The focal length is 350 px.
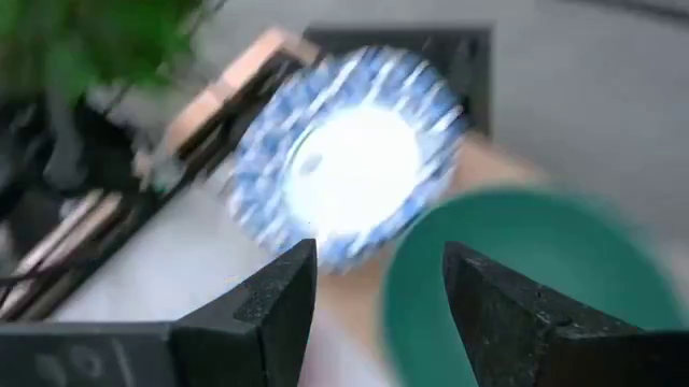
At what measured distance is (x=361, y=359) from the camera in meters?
0.398

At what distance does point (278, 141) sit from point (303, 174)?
1.65 inches

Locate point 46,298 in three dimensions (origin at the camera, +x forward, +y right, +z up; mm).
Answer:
(628, -544, -188)

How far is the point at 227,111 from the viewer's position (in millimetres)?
689

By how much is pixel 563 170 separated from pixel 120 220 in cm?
128.8

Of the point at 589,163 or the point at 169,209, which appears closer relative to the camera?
the point at 169,209

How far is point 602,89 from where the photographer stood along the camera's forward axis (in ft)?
4.145

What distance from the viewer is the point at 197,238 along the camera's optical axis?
0.581 meters

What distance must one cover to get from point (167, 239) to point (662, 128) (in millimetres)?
1475

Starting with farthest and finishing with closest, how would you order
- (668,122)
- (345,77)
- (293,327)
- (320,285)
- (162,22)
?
(668,122), (320,285), (345,77), (162,22), (293,327)

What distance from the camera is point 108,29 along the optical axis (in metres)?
0.231

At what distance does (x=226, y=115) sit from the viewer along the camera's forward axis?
2.254ft

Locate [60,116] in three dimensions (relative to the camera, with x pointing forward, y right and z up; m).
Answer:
(0.392, -0.323, 0.089)

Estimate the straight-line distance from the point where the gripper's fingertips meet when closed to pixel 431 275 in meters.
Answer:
0.175

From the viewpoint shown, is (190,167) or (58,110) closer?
(58,110)

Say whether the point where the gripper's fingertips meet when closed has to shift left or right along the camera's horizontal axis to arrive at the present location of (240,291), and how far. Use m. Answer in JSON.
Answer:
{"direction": "left", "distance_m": 0.032}

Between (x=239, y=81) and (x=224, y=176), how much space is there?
22.2 centimetres

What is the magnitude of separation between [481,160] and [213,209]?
436mm

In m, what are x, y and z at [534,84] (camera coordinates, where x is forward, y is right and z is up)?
(1.376, 0.751, 0.441)

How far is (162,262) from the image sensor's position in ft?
1.913

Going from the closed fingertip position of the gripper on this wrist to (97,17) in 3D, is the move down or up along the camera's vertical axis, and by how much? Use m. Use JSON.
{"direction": "up", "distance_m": 0.134}

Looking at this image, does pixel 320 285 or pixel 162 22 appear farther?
pixel 320 285

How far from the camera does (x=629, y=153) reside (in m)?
1.129

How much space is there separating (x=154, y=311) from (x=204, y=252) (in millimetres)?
115

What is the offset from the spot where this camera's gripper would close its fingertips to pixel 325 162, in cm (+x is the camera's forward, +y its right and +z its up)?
(22.1, -2.9, 4.9)

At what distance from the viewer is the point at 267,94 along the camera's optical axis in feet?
2.185

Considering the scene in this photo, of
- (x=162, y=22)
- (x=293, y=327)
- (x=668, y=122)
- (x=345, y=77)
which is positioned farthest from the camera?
(x=668, y=122)
